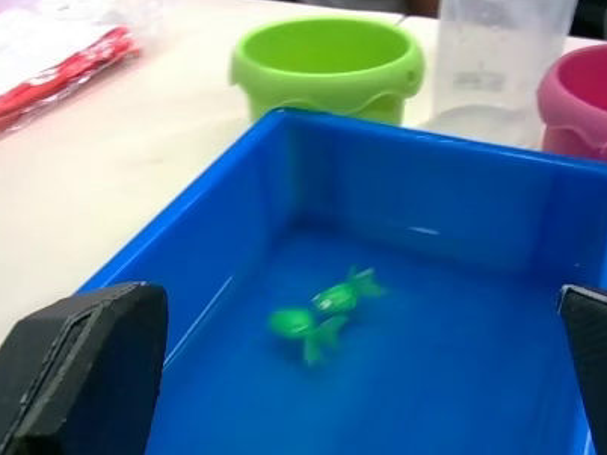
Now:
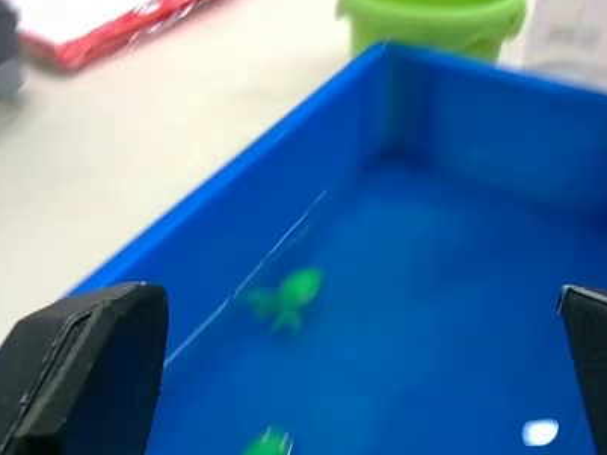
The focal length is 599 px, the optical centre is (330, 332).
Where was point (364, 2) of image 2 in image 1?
[257, 69]
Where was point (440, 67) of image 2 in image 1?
[341, 131]
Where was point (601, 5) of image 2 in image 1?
[501, 53]
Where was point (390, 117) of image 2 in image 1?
[296, 184]
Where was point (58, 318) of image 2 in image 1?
on the gripper
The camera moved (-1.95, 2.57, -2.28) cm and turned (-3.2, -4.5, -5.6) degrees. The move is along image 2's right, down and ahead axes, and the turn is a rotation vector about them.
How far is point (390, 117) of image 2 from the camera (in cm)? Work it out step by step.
Same point in image 1: (296, 184)
Lens distortion: small
Without the rotation = (296, 184) rotated by (3.2, 4.5, 5.6) degrees = (359, 148)
Shift in x = 359 − 390 = -31 px
Pixels from centre = 359 − 330 = 29 px
Depth = (focal length × move right − pixels from centre × move ahead) / shift = (599 × (-1.95) − 29 × (-2.28)) / (-31) = (-1168.05 − (-66.12)) / (-31) = -1101.93 / (-31) = 35.5 cm
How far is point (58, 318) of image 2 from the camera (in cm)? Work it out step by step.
Same point in image 1: it moves with the camera, so can't triangulate
Estimated depth ≈ 7.2 cm
